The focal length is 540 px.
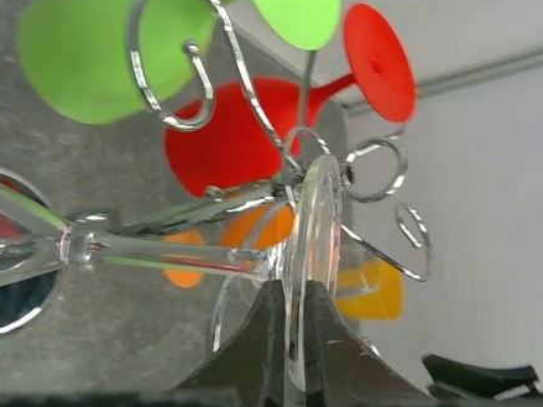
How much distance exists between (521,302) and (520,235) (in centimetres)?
11.3

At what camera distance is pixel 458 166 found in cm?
97.0

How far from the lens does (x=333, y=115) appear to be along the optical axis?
3.410ft

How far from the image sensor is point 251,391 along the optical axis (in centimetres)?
7.5

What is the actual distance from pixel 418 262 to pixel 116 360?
24.22 inches

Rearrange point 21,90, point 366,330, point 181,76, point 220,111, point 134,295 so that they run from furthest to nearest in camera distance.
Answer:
1. point 366,330
2. point 134,295
3. point 21,90
4. point 220,111
5. point 181,76

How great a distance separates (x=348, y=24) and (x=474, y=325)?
739mm

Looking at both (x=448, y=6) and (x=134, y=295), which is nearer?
(x=134, y=295)

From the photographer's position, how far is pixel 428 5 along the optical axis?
80.0 cm

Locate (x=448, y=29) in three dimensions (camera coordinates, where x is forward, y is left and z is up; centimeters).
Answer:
(85.8, -28.8, 28.3)

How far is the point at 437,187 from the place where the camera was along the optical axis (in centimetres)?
98.5

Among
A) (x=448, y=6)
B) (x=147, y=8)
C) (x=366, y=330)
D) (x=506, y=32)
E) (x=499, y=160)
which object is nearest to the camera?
(x=147, y=8)

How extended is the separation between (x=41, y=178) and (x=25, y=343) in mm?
148

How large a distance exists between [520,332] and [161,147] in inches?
25.33

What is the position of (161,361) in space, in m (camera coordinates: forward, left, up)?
(0.582, 0.118, -0.172)

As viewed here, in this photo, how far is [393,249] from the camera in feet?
3.311

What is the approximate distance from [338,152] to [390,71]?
69.6 cm

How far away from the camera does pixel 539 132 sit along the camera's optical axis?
89.7 centimetres

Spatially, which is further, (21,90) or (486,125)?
(486,125)

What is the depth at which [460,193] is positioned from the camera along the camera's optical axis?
958 millimetres

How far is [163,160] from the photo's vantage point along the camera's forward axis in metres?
0.637

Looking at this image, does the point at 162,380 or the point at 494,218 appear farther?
the point at 494,218

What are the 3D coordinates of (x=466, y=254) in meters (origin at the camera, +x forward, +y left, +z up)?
(0.927, -0.349, -0.091)
